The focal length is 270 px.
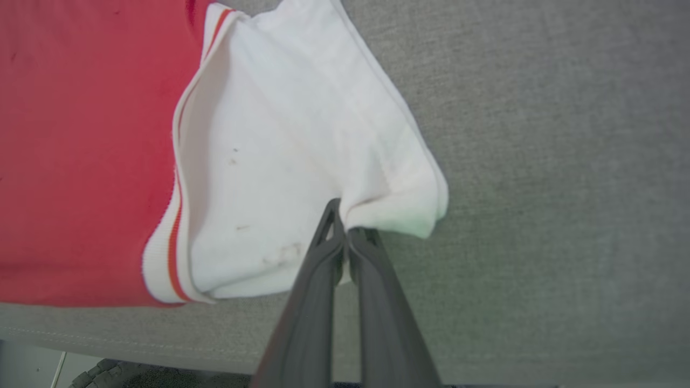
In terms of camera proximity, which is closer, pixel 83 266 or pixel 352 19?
pixel 352 19

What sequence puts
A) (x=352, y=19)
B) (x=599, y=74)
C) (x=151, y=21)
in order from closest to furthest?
(x=599, y=74), (x=352, y=19), (x=151, y=21)

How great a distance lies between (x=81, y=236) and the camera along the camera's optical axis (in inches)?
5.81

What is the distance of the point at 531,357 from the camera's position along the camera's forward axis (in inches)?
3.91

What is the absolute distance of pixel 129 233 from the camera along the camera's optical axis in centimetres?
14.1

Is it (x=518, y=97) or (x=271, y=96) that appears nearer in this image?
(x=518, y=97)

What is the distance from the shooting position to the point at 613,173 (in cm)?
8.9

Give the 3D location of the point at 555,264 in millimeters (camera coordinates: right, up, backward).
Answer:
(77, -27, -93)

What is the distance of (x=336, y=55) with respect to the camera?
11.6 centimetres

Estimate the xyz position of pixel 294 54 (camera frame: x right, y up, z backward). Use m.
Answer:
(-0.023, 0.063, -0.119)

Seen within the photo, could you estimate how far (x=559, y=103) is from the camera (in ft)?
0.315

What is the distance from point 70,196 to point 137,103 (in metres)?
0.073

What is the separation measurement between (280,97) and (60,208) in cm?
15.9

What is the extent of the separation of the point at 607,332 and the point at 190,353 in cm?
18.9

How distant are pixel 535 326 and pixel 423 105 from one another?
0.321ft

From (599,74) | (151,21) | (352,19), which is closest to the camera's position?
(599,74)

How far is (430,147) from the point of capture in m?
0.106

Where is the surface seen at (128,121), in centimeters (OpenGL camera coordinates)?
(-12.2, 3.9, -14.4)

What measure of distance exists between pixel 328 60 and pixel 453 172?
0.238 ft

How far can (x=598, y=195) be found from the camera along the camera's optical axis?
0.295 feet

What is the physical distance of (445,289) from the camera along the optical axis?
0.350 feet

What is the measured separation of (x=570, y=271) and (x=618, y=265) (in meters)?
0.016
